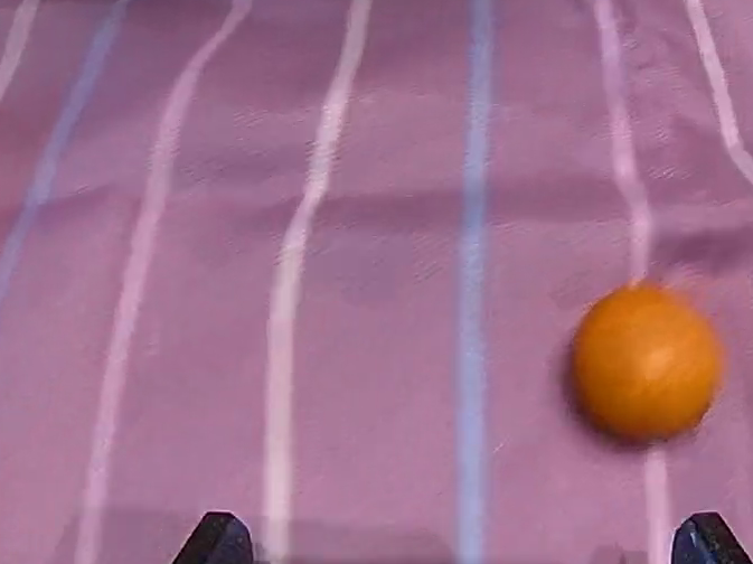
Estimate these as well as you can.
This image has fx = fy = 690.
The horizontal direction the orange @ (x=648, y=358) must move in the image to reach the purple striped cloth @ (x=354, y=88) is left.
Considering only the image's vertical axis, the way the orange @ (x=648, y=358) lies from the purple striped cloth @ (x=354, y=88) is down.
